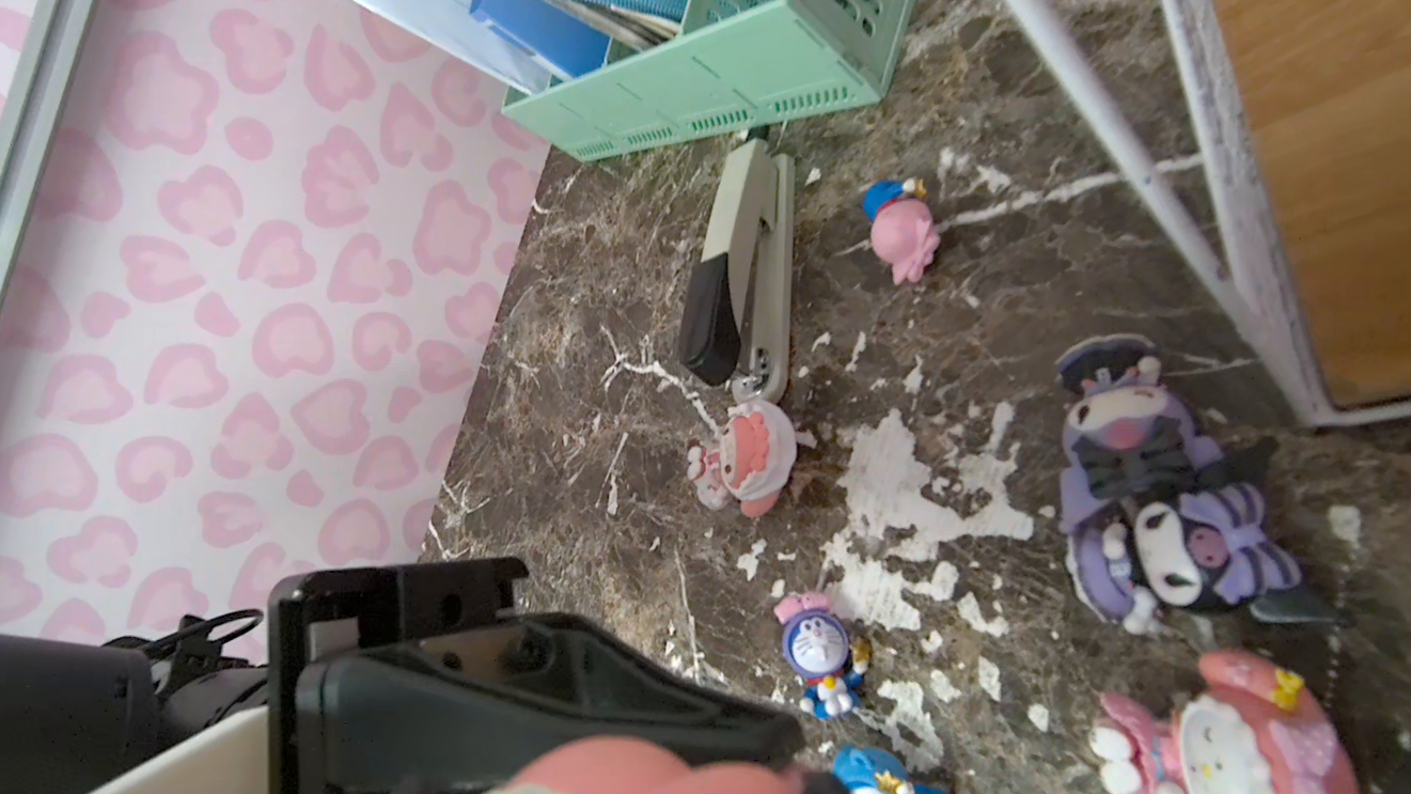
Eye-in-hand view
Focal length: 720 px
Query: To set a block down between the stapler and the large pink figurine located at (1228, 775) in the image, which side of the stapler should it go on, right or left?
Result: Right.
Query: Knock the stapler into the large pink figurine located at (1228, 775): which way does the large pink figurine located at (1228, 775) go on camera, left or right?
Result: Right.
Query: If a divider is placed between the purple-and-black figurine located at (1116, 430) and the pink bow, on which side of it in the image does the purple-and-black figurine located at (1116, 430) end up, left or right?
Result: Right.
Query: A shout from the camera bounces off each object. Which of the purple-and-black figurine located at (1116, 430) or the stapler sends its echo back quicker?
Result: The purple-and-black figurine.
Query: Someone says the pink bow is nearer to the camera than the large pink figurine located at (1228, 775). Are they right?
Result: No.
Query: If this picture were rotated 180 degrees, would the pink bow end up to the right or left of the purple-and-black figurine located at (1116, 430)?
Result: Right.
